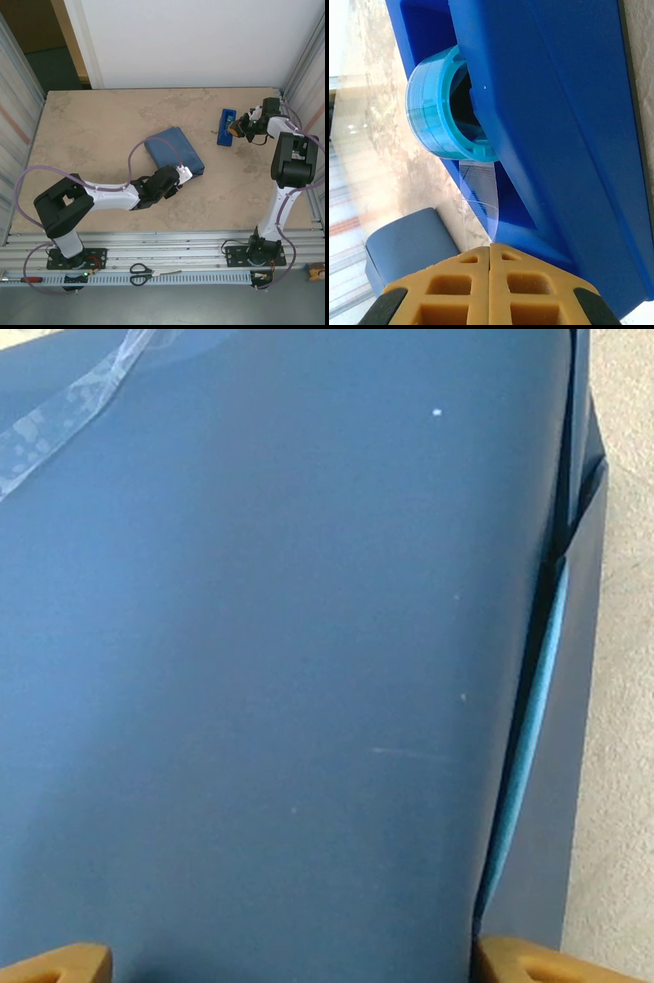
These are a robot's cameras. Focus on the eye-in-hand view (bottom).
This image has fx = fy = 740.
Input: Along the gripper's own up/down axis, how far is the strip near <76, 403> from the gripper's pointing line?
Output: Up 0.064 m
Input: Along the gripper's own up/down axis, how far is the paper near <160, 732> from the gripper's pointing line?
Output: Up 0.026 m
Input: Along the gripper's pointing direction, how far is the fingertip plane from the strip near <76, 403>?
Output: 0.068 m
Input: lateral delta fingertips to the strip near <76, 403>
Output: Left 0.038 m
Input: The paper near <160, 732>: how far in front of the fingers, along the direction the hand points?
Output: 0.017 m
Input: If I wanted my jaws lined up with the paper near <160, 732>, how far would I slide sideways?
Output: Left 0.017 m
